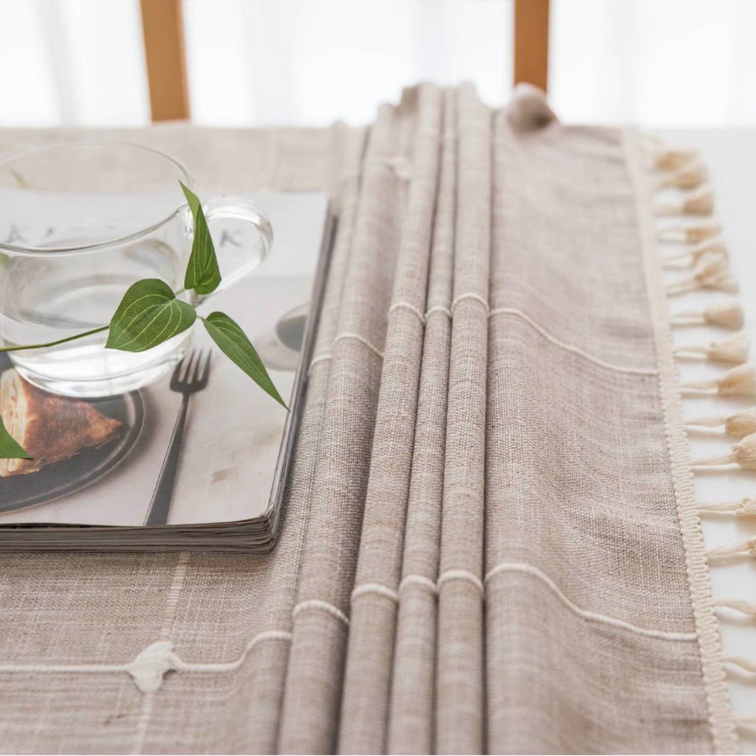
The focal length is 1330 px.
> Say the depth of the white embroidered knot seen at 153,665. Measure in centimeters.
49.7 cm.
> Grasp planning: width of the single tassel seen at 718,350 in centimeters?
1.0 cm.
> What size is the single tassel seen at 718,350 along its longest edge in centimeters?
3.4 cm.
